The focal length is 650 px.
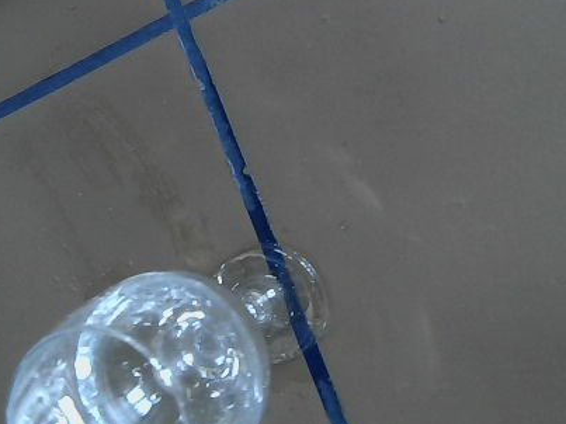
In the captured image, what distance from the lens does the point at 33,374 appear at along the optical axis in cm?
20.2

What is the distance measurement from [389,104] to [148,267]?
0.176 metres

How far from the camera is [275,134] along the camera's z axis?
1.242 ft

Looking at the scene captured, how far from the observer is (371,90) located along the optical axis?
0.365m

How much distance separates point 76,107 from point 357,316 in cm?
21.8

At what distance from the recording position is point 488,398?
36.1 cm

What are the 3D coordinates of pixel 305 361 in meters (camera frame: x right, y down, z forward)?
(0.013, 0.086, 0.383)

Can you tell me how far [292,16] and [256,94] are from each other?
0.163ft

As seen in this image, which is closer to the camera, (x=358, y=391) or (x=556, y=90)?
(x=556, y=90)

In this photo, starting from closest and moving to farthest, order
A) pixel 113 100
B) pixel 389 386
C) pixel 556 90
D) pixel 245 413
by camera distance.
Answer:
pixel 245 413, pixel 556 90, pixel 389 386, pixel 113 100

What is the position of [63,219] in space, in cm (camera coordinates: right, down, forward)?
(-14.3, 0.5, 41.4)

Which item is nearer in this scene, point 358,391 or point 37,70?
point 358,391

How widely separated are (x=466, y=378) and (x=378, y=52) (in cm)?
18.4

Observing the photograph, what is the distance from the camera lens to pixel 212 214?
391 millimetres

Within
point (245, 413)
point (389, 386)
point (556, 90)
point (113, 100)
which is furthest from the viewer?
point (113, 100)

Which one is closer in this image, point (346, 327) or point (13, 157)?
point (346, 327)

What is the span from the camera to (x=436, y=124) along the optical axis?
358mm

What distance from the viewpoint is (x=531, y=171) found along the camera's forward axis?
349 millimetres

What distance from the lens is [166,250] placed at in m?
0.399

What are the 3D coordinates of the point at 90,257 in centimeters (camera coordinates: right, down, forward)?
(-12.4, 2.9, 41.1)

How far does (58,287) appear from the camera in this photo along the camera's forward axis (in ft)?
1.370

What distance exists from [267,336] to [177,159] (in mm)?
119

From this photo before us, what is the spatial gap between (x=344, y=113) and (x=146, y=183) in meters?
0.129
